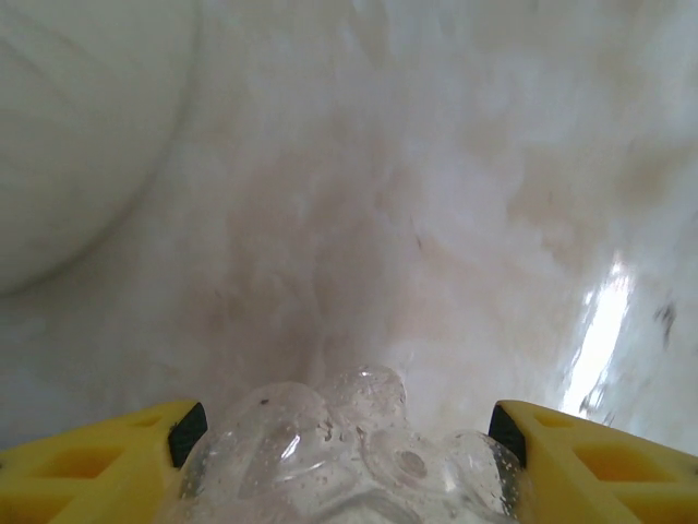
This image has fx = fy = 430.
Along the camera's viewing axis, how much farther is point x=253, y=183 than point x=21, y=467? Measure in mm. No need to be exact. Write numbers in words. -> one hundred four millimetres
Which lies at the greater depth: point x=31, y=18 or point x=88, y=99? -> point x=88, y=99
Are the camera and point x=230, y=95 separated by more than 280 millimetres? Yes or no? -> no
